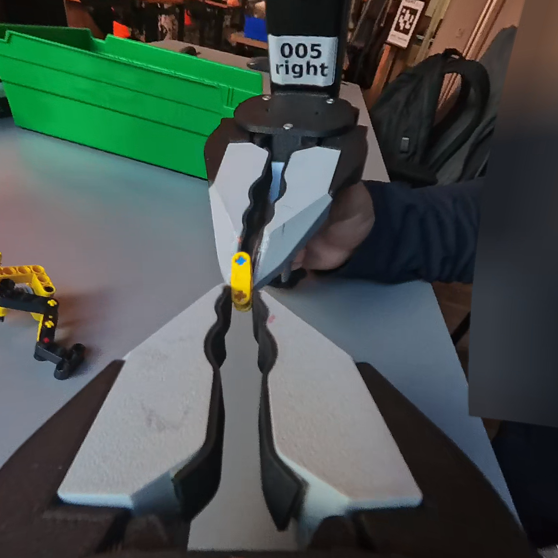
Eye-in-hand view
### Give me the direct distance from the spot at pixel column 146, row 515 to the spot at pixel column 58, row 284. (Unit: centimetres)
24 centimeters

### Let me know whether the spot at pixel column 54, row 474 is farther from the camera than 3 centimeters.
yes

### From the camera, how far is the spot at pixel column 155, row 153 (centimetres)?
46 centimeters

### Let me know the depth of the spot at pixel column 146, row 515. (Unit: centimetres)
6 centimeters

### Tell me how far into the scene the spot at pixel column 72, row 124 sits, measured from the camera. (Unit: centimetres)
46 centimeters

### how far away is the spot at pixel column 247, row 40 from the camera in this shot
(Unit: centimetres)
247 centimeters

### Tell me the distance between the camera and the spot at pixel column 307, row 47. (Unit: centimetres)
23 centimeters

